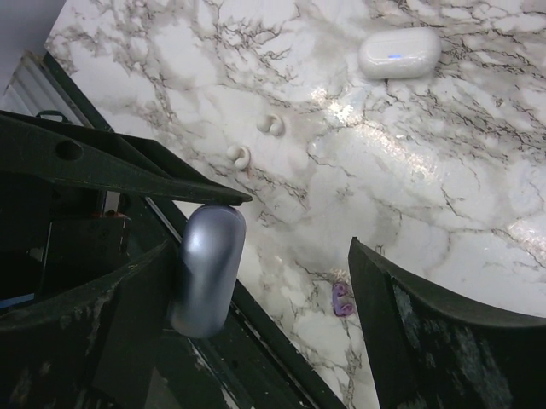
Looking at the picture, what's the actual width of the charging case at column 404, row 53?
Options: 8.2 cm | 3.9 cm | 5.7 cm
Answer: 3.9 cm
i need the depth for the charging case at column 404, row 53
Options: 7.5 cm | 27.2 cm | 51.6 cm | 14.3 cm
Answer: 27.2 cm
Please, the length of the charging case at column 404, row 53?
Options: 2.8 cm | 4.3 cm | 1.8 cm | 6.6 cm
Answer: 6.6 cm
